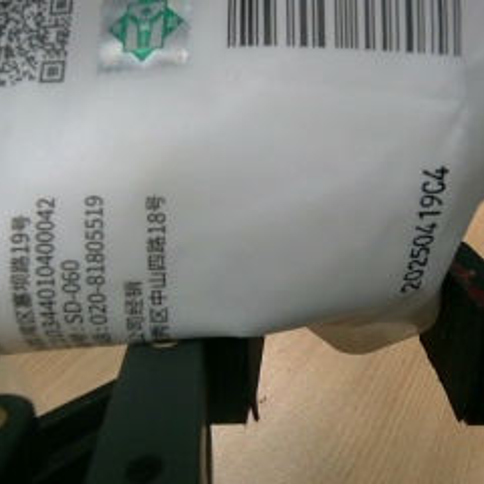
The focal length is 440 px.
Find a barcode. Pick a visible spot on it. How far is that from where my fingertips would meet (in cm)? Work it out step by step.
Where the fingertips would meet: at (336, 271), depth ≈ 11.4 cm
Barcode: at (400, 25), depth ≈ 5.8 cm
Ahead = object depth - fingertip depth = 5.8 - 11.4 = -5.6 cm
Right of the fingertips ≈ 0.4 cm
Down from the fingertips ≈ -3.6 cm
Straight-line distance = √(ahead² + right² + down²) = √((-5.6)² + 0.4² + (-3.6)²) = 6.7 cm
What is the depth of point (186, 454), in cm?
4.7
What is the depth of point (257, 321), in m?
0.066
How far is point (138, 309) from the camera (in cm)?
6.1
